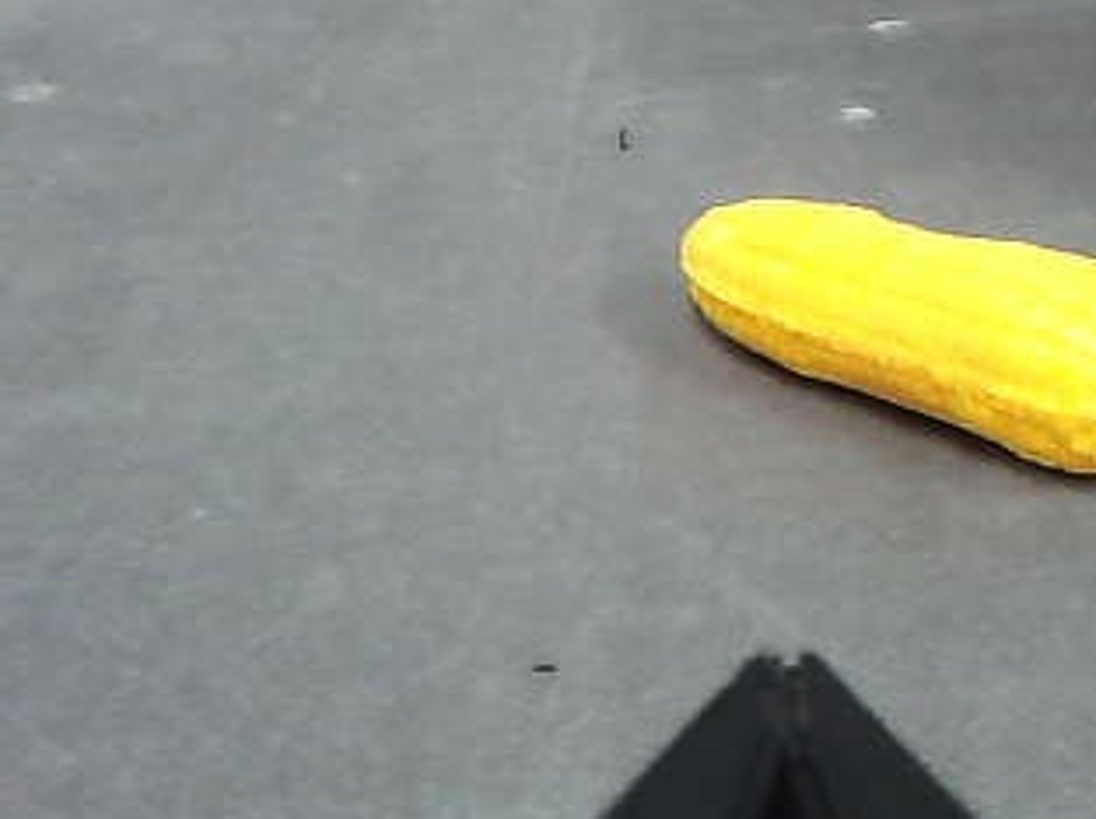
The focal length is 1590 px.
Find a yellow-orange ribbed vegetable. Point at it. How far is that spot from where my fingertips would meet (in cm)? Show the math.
Where the fingertips would meet: at (795, 769), depth ≈ 12.3 cm
Yellow-orange ribbed vegetable: at (1031, 348), depth ≈ 33.0 cm
Forward = object depth - fingertip depth = 33.0 - 12.3 = 20.7 cm
Right of the fingertips ≈ 5.1 cm
Down from the fingertips ≈ -3.8 cm
Distance = √(forward² + right² + down²) = √(20.7² + 5.1² + (-3.8)²) = 21.7 cm
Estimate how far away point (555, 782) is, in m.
0.28
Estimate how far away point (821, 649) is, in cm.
30.8
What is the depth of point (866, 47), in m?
0.57
